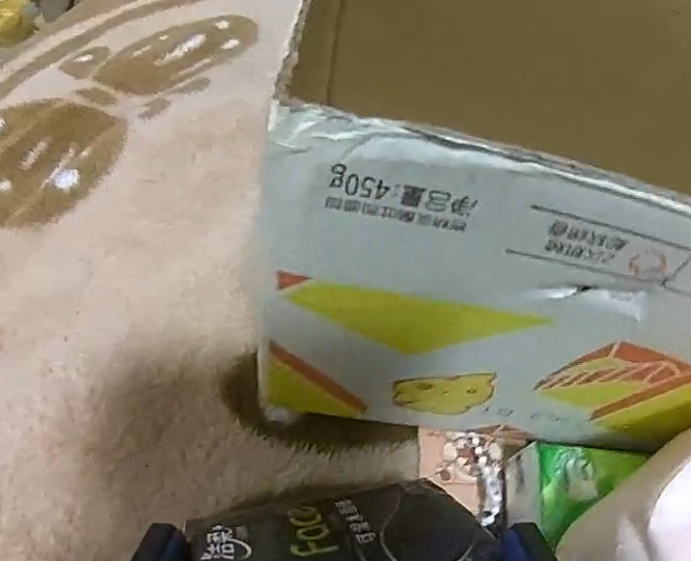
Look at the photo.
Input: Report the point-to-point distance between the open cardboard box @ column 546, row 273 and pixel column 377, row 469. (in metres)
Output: 0.093 m
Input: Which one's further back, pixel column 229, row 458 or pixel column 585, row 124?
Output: pixel column 585, row 124
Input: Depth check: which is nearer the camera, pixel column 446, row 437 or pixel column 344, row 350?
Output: pixel column 344, row 350
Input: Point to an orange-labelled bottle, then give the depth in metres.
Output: I don't see the orange-labelled bottle anywhere in the frame.
